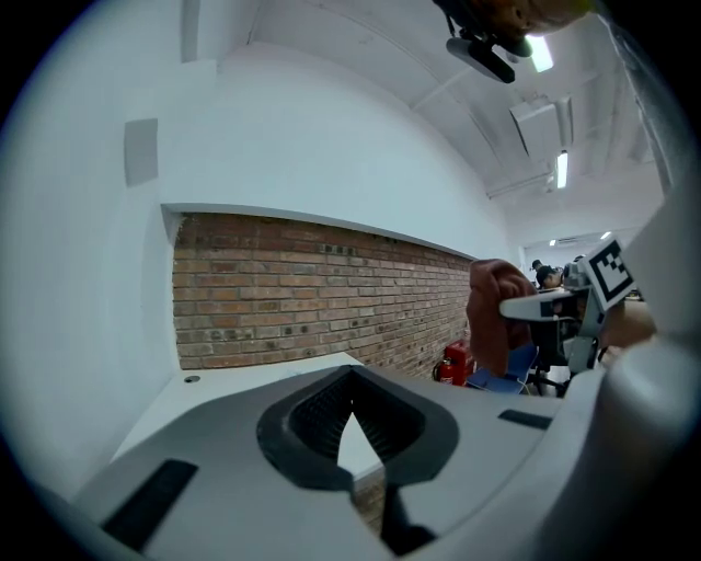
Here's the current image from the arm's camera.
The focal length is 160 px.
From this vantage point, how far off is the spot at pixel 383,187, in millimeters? About 918 millimeters.
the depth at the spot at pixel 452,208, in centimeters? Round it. About 139 centimeters.
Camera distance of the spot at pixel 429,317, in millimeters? About 1268 millimeters.
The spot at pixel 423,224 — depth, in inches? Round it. About 43 inches.
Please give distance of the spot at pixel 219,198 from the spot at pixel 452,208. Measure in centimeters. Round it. About 179 centimeters.
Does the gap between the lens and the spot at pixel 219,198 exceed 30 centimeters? Yes.
